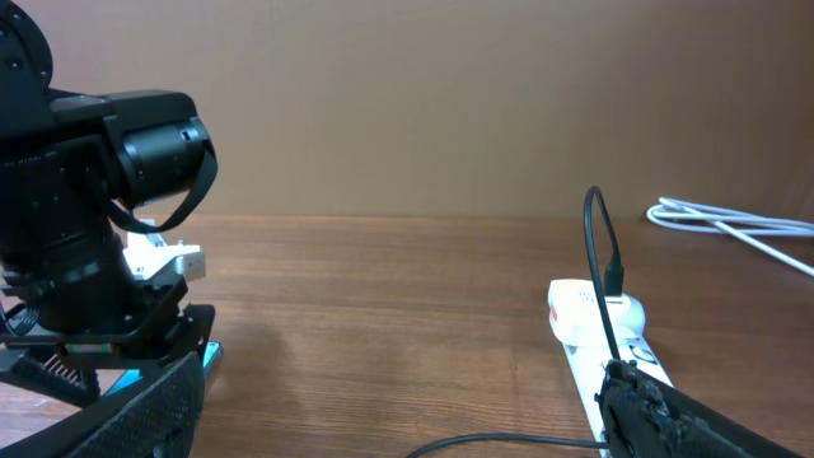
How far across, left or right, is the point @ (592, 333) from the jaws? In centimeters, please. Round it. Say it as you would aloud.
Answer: Right fifteen centimetres.
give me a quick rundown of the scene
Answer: A brown wood-grain tabletop sits in front of a plain tan backdrop, with a black robot arm and gripper reaching in from the left. On the right there's a long white object with a black cable plugged into its top, and a bundled white cable lies behind it. Dark gripper fingers show at the bottom corners, and something white and a blue-edged item are partly hidden behind the arm.
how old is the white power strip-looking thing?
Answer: Can't tell its age from the photo.
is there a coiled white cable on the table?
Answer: Yes, at the right, toward the back.
